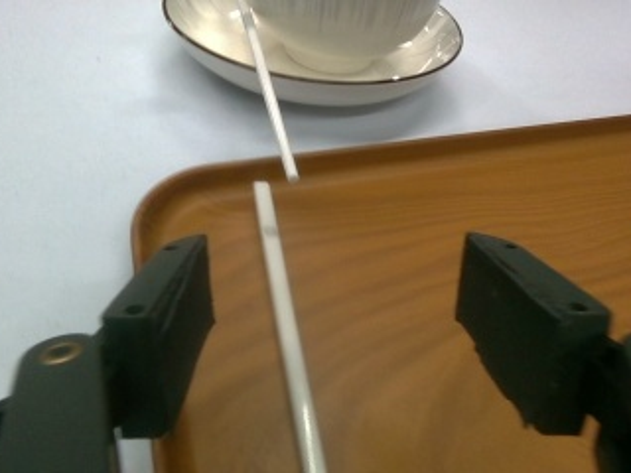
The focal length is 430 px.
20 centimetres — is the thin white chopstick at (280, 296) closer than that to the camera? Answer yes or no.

yes

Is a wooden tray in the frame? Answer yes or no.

yes

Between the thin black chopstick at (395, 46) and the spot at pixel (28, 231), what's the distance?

I don't see any thin black chopstick in this image.

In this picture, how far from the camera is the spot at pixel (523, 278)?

That's 8.1 centimetres.

